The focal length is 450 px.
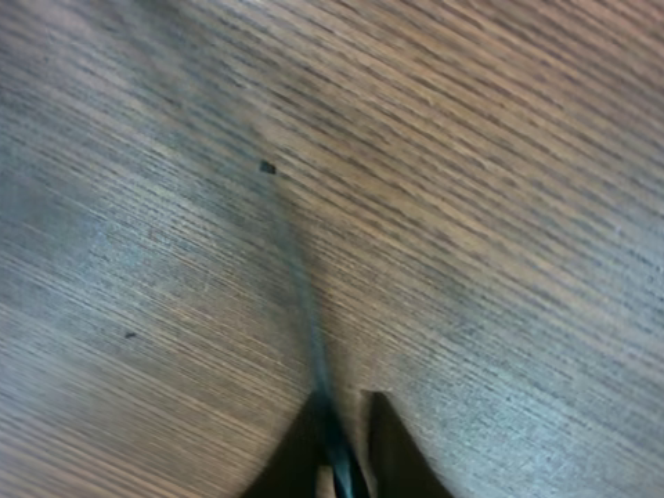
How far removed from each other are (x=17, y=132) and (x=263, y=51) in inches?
2.79

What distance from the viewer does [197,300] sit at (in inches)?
5.17

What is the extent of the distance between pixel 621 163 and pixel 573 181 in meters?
0.011

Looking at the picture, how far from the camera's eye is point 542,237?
0.343ft

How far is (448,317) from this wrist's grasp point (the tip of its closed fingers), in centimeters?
3.9

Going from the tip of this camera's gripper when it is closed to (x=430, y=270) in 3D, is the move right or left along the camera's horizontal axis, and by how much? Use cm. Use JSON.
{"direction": "right", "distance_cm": 2.1}

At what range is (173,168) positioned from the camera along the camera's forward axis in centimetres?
11.5

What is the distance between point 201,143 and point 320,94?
0.106 feet

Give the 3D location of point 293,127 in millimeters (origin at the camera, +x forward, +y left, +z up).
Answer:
(105, 9, 28)

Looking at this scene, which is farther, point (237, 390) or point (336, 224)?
point (237, 390)

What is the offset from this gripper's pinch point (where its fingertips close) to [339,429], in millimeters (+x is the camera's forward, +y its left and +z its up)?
(47, 1, -22)

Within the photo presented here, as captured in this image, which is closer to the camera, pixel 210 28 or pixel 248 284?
pixel 210 28

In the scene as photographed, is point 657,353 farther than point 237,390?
No

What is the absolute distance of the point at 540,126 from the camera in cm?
9.5

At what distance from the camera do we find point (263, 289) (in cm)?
12.5

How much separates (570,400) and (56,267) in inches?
6.04

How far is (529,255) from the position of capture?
10.7cm

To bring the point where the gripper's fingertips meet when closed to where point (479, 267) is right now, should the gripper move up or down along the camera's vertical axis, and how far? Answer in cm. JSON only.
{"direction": "up", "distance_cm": 3.0}

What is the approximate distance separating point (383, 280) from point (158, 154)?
6.6 cm

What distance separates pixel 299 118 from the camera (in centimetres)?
10.4

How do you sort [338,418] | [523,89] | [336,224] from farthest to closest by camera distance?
1. [338,418]
2. [336,224]
3. [523,89]

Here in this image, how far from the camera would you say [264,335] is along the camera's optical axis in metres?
0.132

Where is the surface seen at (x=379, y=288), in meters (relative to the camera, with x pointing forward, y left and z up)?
(0.119, -0.013, -0.010)

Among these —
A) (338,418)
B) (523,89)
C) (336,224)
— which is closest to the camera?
(523,89)

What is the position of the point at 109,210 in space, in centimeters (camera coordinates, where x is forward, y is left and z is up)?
(12.4, 6.0, 1.0)

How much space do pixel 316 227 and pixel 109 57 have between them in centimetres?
6.3

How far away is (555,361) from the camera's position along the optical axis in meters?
0.118
